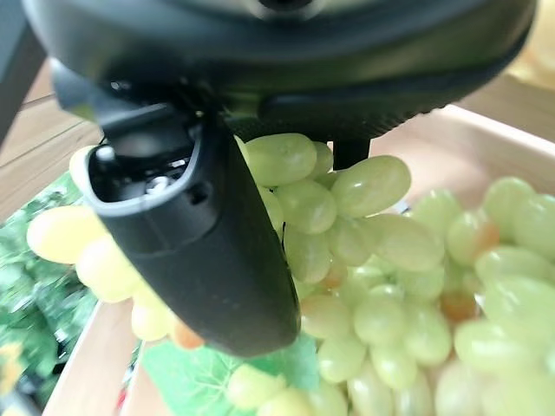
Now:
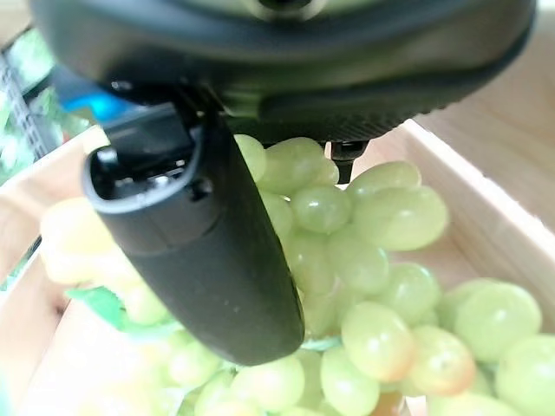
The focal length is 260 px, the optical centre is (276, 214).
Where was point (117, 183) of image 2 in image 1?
on the gripper
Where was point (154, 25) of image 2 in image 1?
on the gripper
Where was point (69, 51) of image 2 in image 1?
on the gripper
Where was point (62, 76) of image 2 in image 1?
on the gripper
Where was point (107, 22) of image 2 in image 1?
on the gripper
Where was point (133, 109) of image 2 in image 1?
moved
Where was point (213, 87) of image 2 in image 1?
on the gripper
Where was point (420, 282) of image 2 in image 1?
[432, 210]
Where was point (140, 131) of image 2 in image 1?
on the gripper
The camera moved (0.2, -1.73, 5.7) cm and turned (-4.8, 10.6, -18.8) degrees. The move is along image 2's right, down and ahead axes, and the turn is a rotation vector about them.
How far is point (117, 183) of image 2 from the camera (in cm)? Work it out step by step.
Same point in image 1: it moves with the camera, so can't triangulate
Depth by eye ≈ 5.3 cm
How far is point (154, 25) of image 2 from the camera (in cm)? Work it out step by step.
Same point in image 1: it moves with the camera, so can't triangulate
Depth by eye ≈ 3.9 cm
